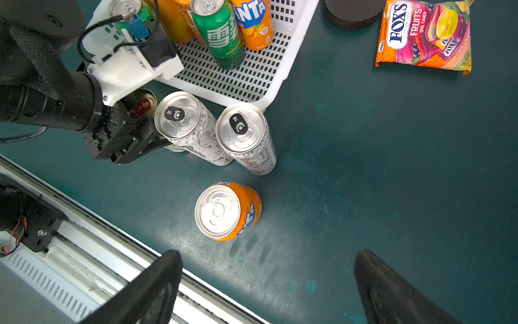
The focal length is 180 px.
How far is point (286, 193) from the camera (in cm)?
31.9
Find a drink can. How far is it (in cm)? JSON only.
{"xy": [229, 205], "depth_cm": 20.7}
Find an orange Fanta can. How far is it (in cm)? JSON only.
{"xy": [252, 11], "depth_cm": 29.4}
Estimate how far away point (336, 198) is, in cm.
30.9
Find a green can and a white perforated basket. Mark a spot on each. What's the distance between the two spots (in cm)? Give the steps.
Green can: at (213, 15), depth ≈ 27.2 cm
White perforated basket: at (251, 83), depth ≈ 37.2 cm
Offset across the image ≈ 7.6 cm
Depth offset = 37.2 - 27.2 = 10.0 cm
Distance = sqrt(offset across the image^2 + depth offset^2) = sqrt(7.6^2 + 10.0^2) = 12.6 cm
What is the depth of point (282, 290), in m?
0.29
